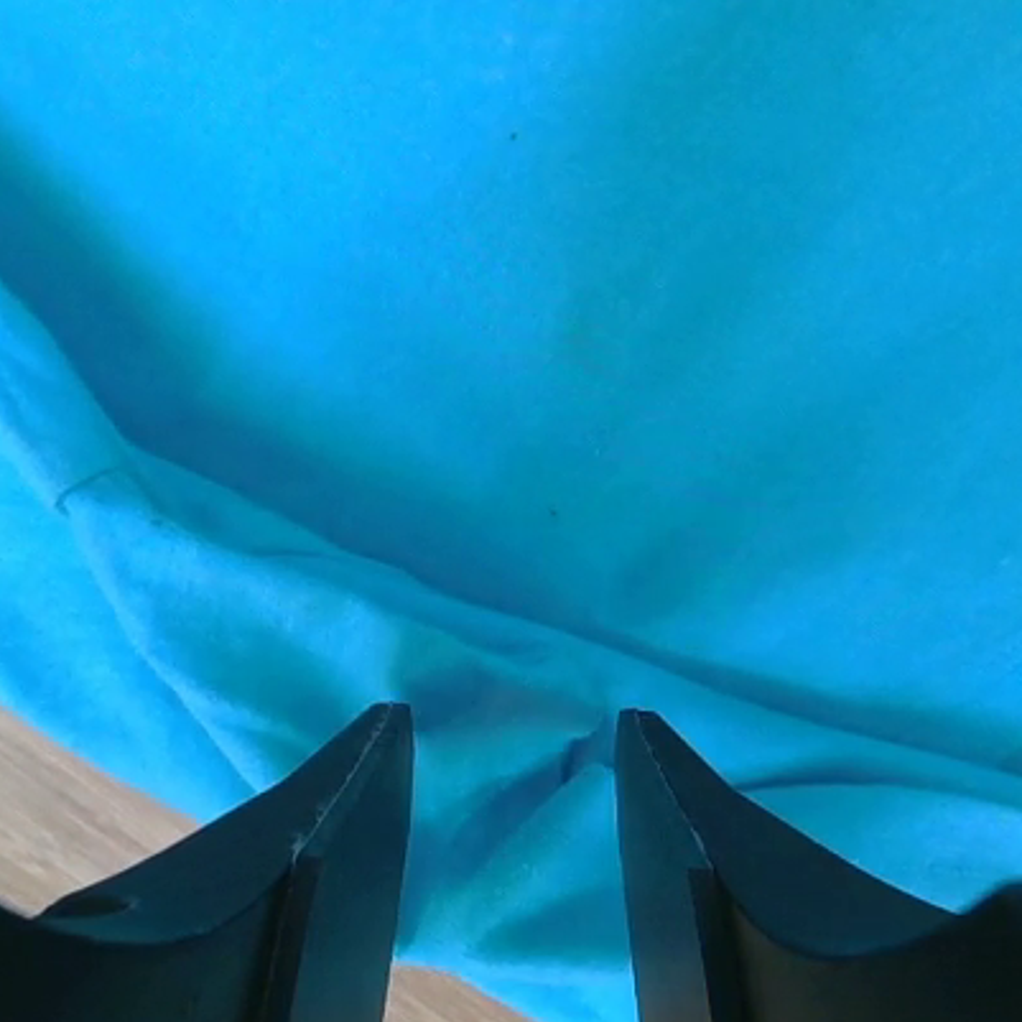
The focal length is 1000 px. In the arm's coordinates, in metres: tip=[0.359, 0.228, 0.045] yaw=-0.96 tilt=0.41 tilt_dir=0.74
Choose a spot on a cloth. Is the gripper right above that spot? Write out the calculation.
Cloth: at (523, 686)
Spot straight below the gripper: (513, 689)
Error right in the picture: about 0.001 m
Error up in the picture: about 0.000 m
Picture right, in the arm's axes = (cos(yaw), sin(yaw)) = (cos(-0.96), sin(-0.96)) = (0.574, -0.819)
Picture up, in the arm's axes = (-sin(yaw), cos(yaw)) = (0.819, 0.574)
Move = error right * picture right + error up * picture up = 0.001 * (0.574, -0.819) + 0.000 * (0.819, 0.574) = (0.001, -0.001) m
Goal = tip + move = (0.359, 0.228) + (0.001, -0.001) = (0.360, 0.227) m
Distance to move = sqrt(0.001^2 + (-0.001)^2) = 0.001 m
Lined up (within 0.02 m)? 0.001 < 0.02, so yes
